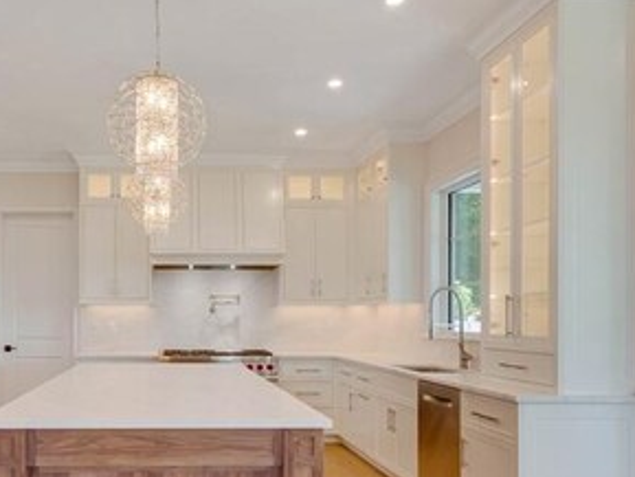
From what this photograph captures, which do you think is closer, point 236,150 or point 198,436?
point 198,436

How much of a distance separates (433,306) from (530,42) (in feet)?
8.54

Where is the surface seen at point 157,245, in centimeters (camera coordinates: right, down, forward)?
(-159, 7, 603)

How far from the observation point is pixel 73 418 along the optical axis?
201 cm

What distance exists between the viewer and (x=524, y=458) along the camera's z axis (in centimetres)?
324

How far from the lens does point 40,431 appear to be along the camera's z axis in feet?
6.97

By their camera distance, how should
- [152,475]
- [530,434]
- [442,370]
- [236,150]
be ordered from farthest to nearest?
[236,150], [442,370], [530,434], [152,475]

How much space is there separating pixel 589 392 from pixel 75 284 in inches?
188

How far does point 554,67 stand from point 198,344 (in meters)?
4.23

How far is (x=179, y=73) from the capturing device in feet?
14.1

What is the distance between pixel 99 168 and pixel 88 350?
6.07 ft

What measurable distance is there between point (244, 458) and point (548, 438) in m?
1.64

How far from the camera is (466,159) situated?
17.6 feet

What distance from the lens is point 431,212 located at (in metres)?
5.95

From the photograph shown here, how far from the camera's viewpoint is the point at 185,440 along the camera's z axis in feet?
7.37

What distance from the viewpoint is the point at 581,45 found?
346 cm

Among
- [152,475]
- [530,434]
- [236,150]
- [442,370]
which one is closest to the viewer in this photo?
[152,475]

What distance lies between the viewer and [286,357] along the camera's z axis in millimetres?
6072

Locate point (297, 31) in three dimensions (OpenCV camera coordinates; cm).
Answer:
(-15, -118, 382)

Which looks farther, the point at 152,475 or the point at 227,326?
the point at 227,326

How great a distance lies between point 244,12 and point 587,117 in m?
1.78

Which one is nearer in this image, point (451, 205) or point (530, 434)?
point (530, 434)

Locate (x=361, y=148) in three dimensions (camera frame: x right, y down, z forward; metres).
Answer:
(0.36, -0.86, 6.51)
